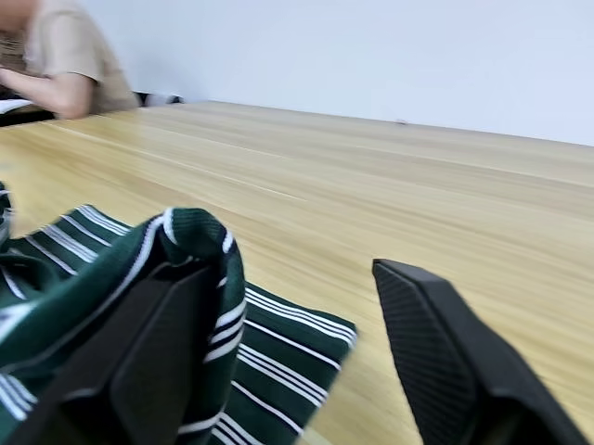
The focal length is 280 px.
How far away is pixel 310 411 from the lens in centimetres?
13.0

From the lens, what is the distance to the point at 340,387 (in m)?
0.139

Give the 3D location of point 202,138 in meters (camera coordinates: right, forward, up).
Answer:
(-0.182, 0.545, 0.196)

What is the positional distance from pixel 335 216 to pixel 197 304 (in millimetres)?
225

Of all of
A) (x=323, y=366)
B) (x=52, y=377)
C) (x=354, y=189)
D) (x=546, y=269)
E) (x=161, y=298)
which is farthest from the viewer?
(x=354, y=189)

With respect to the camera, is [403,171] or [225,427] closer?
[225,427]

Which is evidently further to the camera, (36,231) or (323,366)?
(36,231)

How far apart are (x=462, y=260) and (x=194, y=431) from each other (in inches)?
8.55

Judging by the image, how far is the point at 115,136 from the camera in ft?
1.905

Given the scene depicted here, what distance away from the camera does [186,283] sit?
0.072 m

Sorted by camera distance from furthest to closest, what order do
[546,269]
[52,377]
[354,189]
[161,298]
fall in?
[354,189] > [546,269] > [52,377] > [161,298]

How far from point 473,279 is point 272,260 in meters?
0.151

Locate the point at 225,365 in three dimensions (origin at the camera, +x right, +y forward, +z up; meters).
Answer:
(-0.021, 0.083, -0.037)

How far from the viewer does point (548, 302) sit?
18.3cm

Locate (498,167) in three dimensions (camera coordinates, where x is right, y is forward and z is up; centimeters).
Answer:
(27.7, 38.7, 10.0)

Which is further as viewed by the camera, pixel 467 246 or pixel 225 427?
pixel 467 246

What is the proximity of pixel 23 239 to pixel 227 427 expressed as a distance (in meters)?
0.259

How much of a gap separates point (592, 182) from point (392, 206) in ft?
0.870

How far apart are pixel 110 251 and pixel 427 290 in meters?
0.097

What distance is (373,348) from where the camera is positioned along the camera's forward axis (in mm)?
156

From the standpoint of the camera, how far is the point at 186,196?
0.332 metres

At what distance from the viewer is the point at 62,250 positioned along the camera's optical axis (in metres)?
0.235

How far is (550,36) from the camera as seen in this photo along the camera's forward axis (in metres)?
0.418
